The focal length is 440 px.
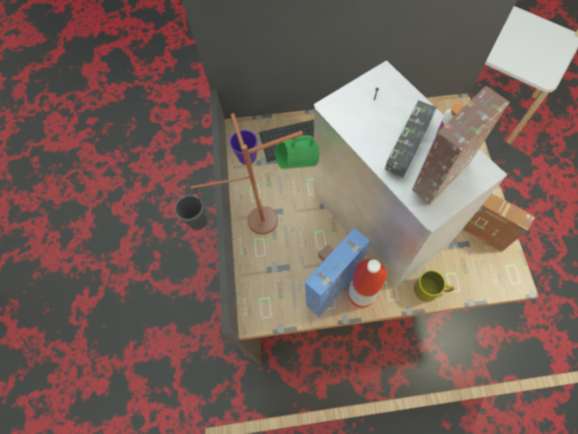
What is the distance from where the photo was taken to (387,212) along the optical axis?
1.097m

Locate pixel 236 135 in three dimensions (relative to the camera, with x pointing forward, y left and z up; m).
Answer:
(1.318, 0.156, 0.243)

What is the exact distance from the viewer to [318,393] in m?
1.920

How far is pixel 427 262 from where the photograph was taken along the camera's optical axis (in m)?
1.428

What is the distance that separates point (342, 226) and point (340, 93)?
0.504 meters

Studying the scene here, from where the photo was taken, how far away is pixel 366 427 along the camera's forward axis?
1.853 metres

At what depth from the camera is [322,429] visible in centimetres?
186.1

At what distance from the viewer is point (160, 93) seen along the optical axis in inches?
103.65

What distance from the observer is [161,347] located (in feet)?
6.685

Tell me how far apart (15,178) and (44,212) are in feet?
0.919

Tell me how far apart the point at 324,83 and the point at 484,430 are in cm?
158.5

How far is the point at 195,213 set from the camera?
134.7cm

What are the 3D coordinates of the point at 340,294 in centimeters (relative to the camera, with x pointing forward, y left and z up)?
(140.3, -16.6, -25.1)

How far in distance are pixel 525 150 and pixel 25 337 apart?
2708mm

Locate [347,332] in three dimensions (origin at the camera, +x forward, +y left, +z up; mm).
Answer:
(2018, -271, -537)

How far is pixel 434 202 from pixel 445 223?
56mm

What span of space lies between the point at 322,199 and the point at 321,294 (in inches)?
18.39

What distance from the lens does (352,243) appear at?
1.167 metres
